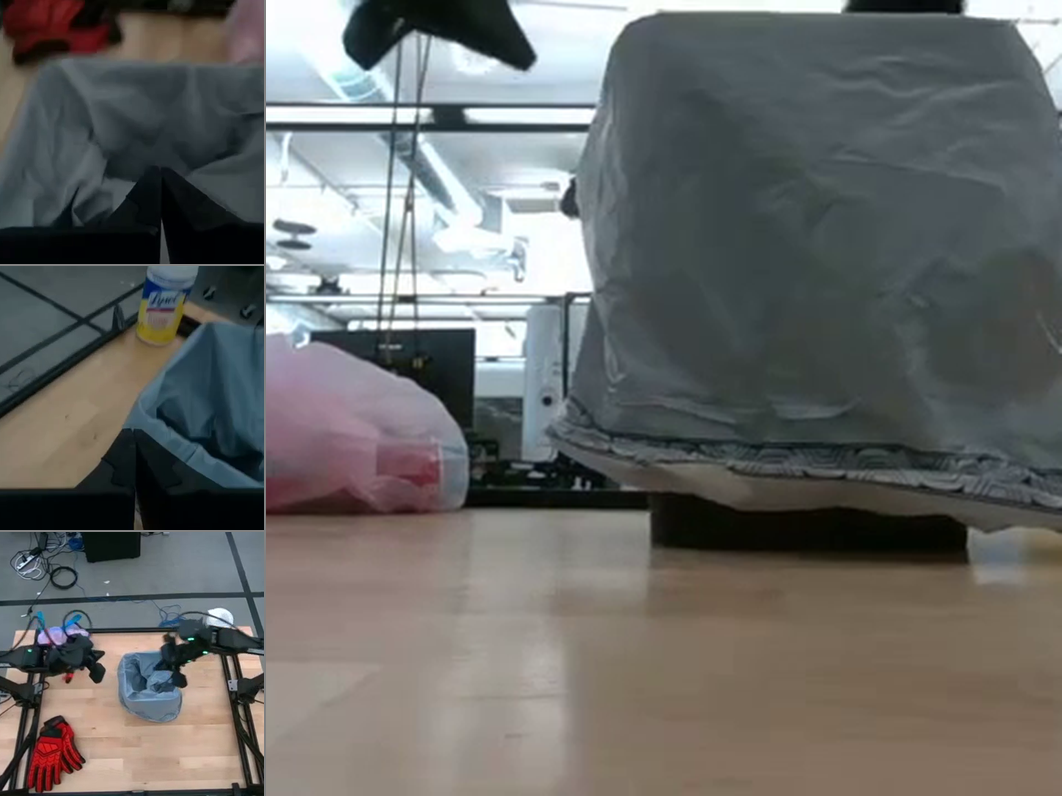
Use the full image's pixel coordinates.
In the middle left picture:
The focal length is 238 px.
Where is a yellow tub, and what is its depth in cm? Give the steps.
Location: (163, 303)
Endpoints: (141, 298), (182, 307)
Size in the image = √((182 - 141)² + (307 - 298)²) = 42 px
True size ≈ 9.8 cm
Depth = focal length × true size / size in the image = 238 × 9.8 / 42 = 55.5 cm
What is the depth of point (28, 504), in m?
0.035
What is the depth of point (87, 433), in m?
0.458
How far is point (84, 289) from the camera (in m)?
2.581
